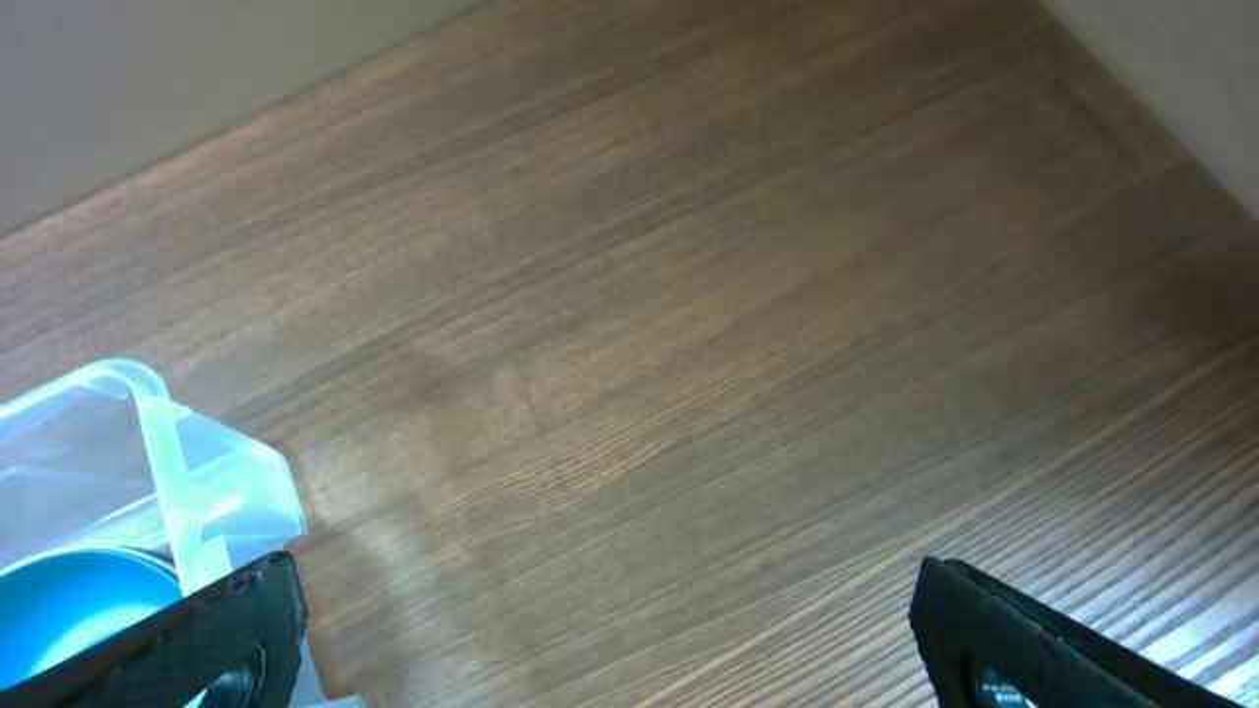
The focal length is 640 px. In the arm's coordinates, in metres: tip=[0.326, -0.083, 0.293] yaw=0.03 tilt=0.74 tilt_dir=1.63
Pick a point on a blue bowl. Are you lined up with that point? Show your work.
Blue bowl: at (75, 592)
Where the gripper would land if it went straight down: (641, 563)
Error right in the picture ≈ -0.316 m
Error up in the picture ≈ -0.018 m
Picture right, in the arm's axes = (cos(yaw), sin(yaw)) = (cos(0.03), sin(0.03)) = (1.000, 0.030)
Picture up, in the arm's axes = (-sin(yaw), cos(yaw)) = (-0.030, 1.000)
Move = error right · picture right + error up · picture up = -0.316 · (1.000, 0.030) + (-0.018) · (-0.030, 1.000) = (-0.315, -0.027) m
Goal = tip + move = (0.326, -0.083) + (-0.315, -0.027) = (0.011, -0.110) m
Length of the move = √((-0.315)² + (-0.027)²) = 0.316 m
Lined up (within 0.02 m)? 0.316 ≥ 0.02, so no
